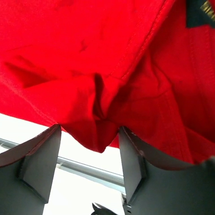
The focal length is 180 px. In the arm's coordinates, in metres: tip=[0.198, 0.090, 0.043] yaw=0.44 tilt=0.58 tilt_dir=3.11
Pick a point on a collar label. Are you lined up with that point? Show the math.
Collar label: pixel (200, 12)
Where the gripper would land: (89, 129)
Gap right in the picture ≈ 0.055 m
Gap up in the picture ≈ 0.089 m
Picture right, in the arm's axes = (cos(yaw), sin(yaw)) = (cos(0.44), sin(0.44)) = (0.905, 0.426)
Picture up, in the arm's axes = (-sin(yaw), cos(yaw)) = (-0.426, 0.905)
Move = gap right × picture right + gap up × picture up = 0.055 × (0.905, 0.426) + 0.089 × (-0.426, 0.905) = (0.012, 0.104) m
New position = tip + move = (0.198, 0.090) + (0.012, 0.104) = (0.210, 0.194) m
Length of the move = √(0.012² + 0.104²) = 0.105 m
Lined up (within 0.02 m)? 0.105 ≥ 0.02, so no
